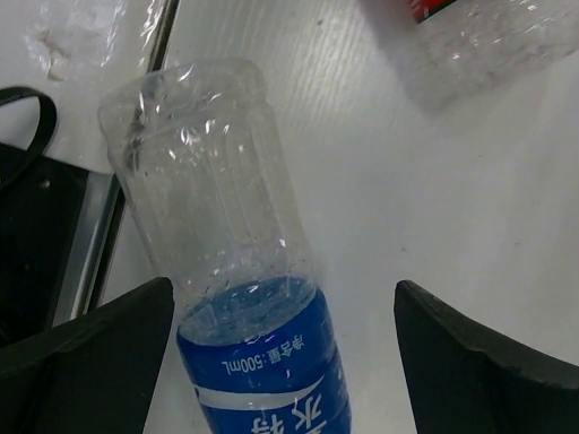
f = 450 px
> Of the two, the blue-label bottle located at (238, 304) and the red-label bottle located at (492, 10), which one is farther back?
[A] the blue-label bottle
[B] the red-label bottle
[B]
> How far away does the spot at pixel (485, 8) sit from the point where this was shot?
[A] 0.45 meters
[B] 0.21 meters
[B]
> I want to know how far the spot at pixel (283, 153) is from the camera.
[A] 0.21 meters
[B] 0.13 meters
[A]
